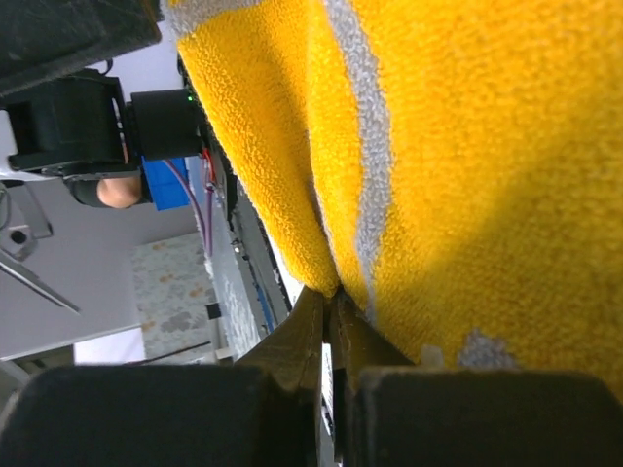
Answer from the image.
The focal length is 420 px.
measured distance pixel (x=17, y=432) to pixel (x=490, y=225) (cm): 7.6
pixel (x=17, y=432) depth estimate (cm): 3.2
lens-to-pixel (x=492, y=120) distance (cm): 7.4
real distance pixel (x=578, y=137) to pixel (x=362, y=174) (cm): 5.4
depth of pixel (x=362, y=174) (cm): 10.9
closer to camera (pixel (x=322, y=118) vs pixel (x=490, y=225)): pixel (x=490, y=225)
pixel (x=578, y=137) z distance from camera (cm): 6.2
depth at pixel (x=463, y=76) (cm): 7.7
